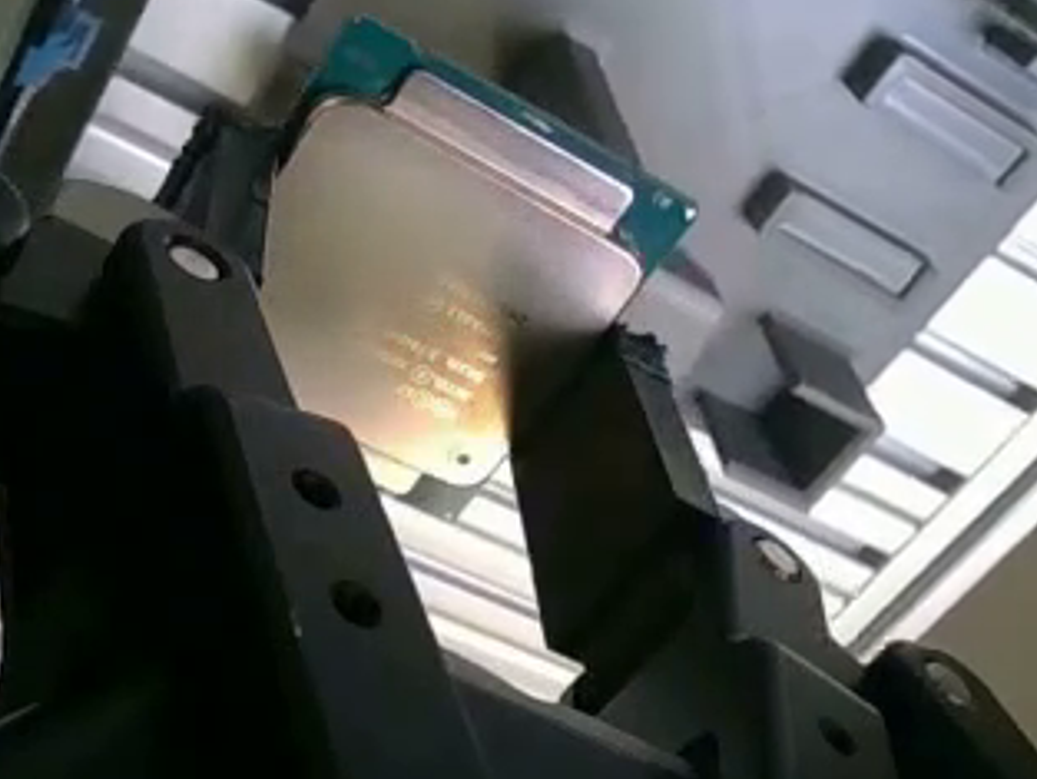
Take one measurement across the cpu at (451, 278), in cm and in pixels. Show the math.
Actual size ≈ 3.6 cm
Edge pixels: (274, 176), (552, 337)
Size in the image = √((552 - 274)² + (337 - 176)²) = 321 px
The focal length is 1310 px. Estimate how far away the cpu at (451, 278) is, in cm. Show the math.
Distance from the camera = focal length · actual size / size in the image = 1310 · 3.6 / 321 = 14.7 cm
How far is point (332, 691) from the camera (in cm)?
7.0
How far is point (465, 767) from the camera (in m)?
0.071
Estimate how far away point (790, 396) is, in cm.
42.2
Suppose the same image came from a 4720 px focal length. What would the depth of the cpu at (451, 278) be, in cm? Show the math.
Distance from the camera = focal length · actual size / size in the image = 4720 · 3.6 / 321 = 52.9 cm
